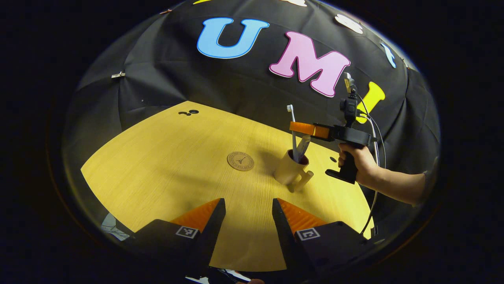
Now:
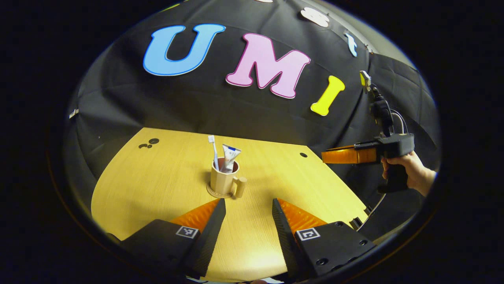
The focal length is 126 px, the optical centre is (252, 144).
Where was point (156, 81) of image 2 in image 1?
[206, 61]
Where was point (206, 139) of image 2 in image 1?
[241, 121]
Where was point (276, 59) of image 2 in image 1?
[317, 57]
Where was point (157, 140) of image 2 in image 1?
[197, 111]
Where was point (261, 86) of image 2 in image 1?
[302, 79]
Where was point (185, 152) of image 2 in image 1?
[218, 126]
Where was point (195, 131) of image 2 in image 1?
[234, 112]
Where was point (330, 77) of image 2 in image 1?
[371, 83]
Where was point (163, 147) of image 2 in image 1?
[200, 118]
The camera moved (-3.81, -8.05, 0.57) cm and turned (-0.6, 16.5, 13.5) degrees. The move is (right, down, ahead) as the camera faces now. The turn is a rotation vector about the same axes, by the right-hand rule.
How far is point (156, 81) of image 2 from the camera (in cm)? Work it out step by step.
In image 1: (206, 61)
Lens distortion: too large to triangulate
Depth ≈ 35.4 cm
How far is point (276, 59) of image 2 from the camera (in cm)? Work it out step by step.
In image 1: (317, 57)
Lens distortion: too large to triangulate
Depth ≈ 42.3 cm
